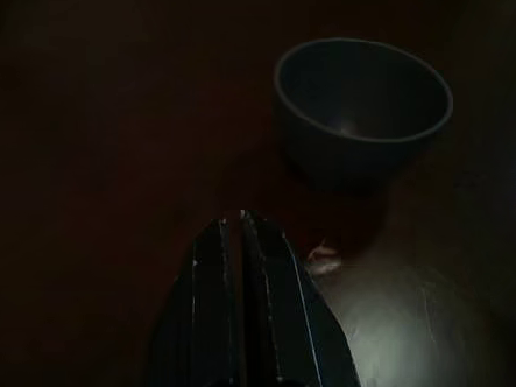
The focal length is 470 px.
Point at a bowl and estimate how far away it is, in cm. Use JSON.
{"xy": [361, 108], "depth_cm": 27.0}
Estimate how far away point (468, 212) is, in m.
0.245
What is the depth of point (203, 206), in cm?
24.8
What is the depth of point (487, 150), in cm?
27.9
